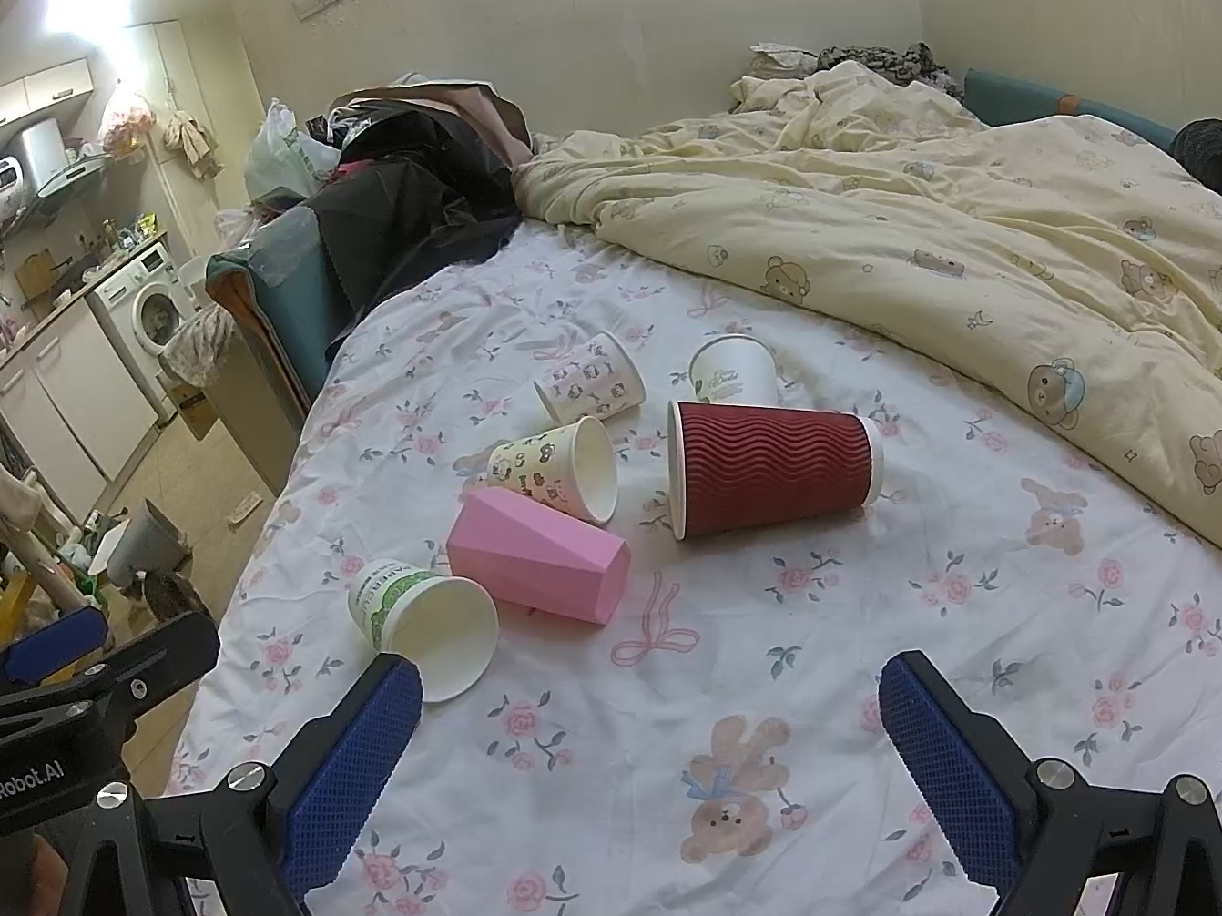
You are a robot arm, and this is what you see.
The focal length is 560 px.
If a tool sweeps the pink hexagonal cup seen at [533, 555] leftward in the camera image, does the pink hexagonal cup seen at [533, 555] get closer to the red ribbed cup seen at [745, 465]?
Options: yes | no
no
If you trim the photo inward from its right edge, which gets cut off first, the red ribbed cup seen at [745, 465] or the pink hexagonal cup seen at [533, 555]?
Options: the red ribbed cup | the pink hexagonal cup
the red ribbed cup
